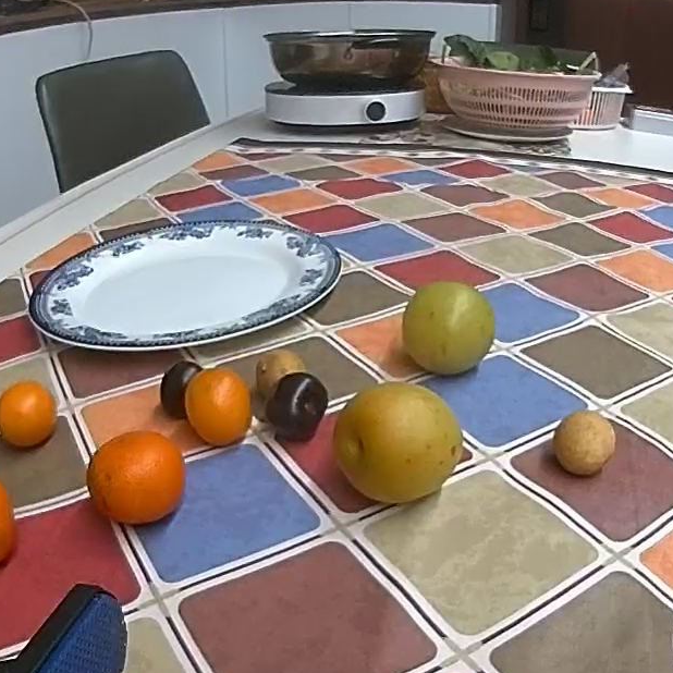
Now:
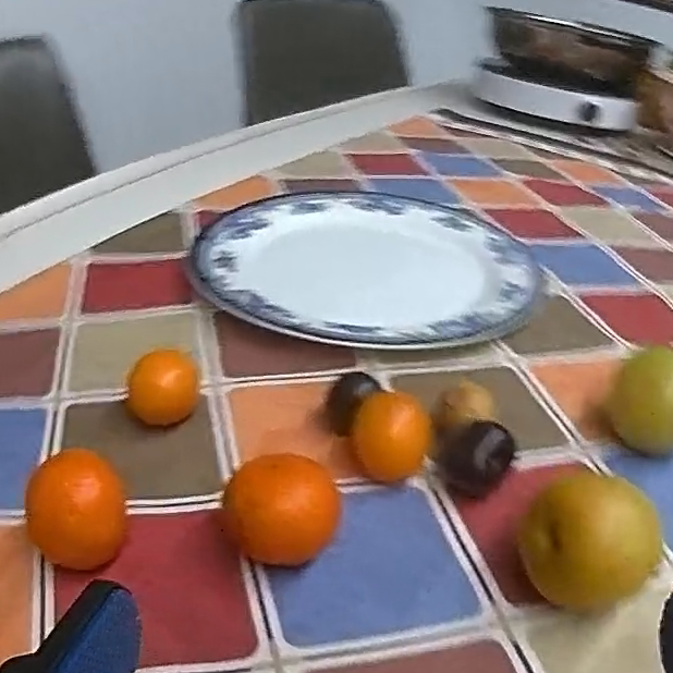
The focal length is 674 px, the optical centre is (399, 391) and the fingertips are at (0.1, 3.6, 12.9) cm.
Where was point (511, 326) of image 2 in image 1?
[312, 302]
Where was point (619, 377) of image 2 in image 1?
[405, 317]
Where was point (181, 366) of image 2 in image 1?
[36, 392]
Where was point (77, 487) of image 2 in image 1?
out of view
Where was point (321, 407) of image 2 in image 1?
[159, 401]
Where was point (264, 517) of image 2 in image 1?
[120, 483]
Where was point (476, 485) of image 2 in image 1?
[297, 428]
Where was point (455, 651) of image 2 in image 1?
[304, 557]
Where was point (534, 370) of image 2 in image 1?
[340, 334]
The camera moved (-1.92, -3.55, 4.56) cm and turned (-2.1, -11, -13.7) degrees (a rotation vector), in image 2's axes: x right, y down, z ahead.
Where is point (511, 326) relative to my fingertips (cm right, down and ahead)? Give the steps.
Match in image 1: (312, 302)
Lens distortion: small
Corrected for the turn = (312, 302) rotated by (2.1, 11, 13.7) degrees = (467, 275)
Disparity in y = 275 - 326 = -51 px
Pixels from centre = 275 - 391 = -116 px
Depth = (focal length × move down - pixels from centre × move ahead) / disparity = (674 × (-3.55) - (-116) × 4.56) / (-51) = (-2392.7 - (-528.96)) / (-51) = -1863.74 / (-51) = 36.5 cm
Right of the camera = (x - centre x) × depth / focal length = (511 - 399) × 36.5 / 674 = 6.1 cm
Down from the camera = (y - centre y) × depth / focal length = (326 - 391) × 36.5 / 674 = -3.5 cm
Offset = (right, down, depth) - fingertips = (6.1, -3.5, 36.5) - (0.1, 3.6, 12.9) = (6.0, -7.1, 23.6) cm
If I closed now, would that point be between the fingertips? no
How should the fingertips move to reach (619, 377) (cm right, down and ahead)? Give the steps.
Match in image 1: (405, 317)
Lens distortion: small
Corrected for the turn = (405, 317) rotated by (2.1, 11, 13.7) degrees = (556, 309)
Disparity in y = 309 - 377 = -68 px
Pixels from centre = 309 - 391 = -82 px
Depth = (focal length × move down - pixels from centre × move ahead) / disparity = (674 × (-3.55) - (-82) × 4.56) / (-68) = (-2392.7 - (-373.92)) / (-68) = -2018.78 / (-68) = 29.7 cm
Right of the camera ≈ 10.0 cm
Down from the camera ≈ -0.6 cm
Offset = (right, down, depth) - fingertips = (10.0, -0.6, 29.7) - (0.1, 3.6, 12.9) = (9.9, -4.2, 16.8) cm
If I closed now, would that point be between the fingertips? no
